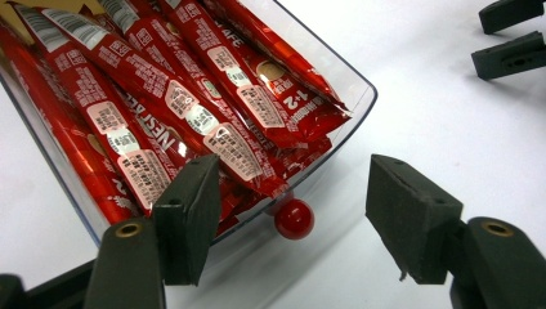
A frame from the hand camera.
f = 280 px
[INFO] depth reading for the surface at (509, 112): 0.198 meters.
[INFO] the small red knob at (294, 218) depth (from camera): 0.115 meters.
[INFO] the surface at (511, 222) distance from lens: 0.150 meters.
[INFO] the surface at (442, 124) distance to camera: 0.193 meters.
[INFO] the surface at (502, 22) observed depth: 0.244 meters.
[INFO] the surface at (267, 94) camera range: 0.131 meters.
